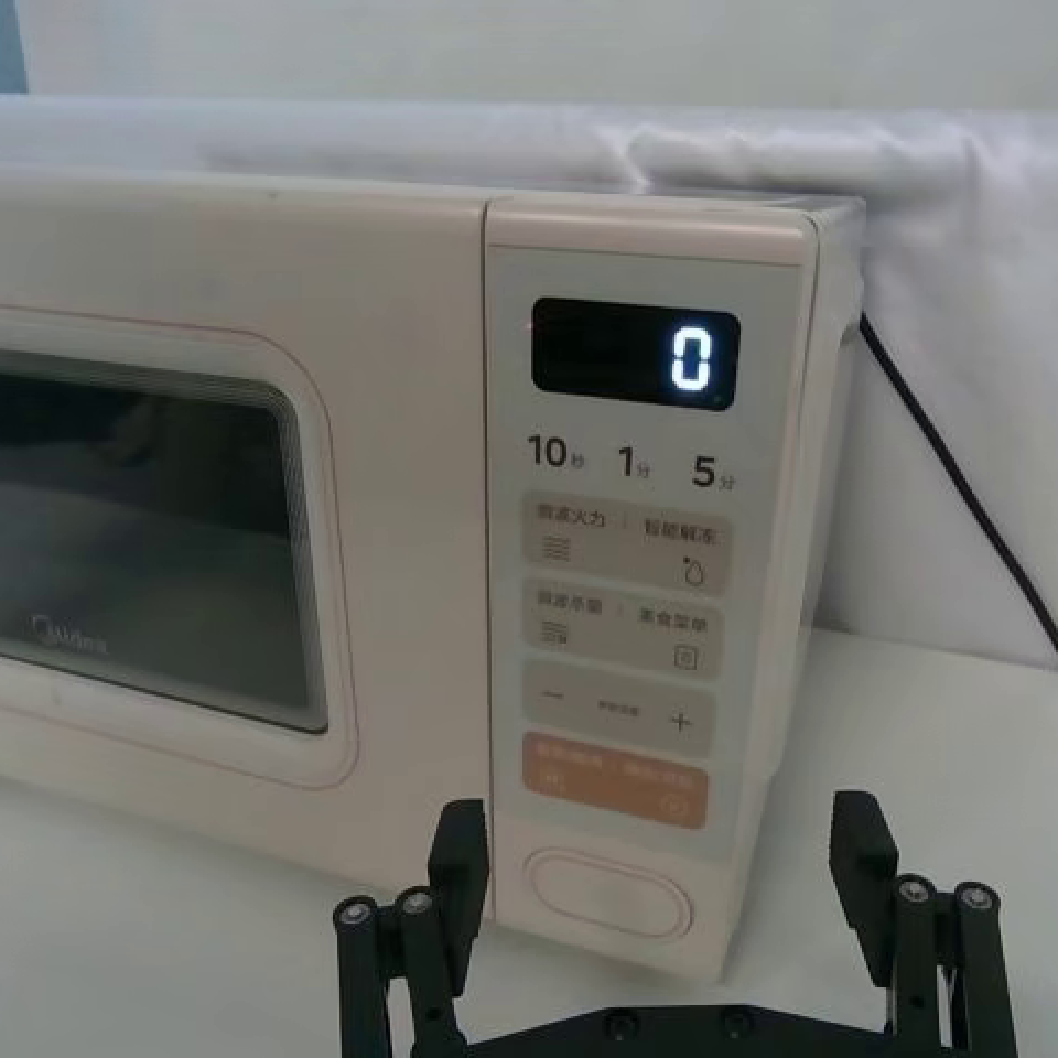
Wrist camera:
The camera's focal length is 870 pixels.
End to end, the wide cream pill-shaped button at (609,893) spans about 0.056 meters.
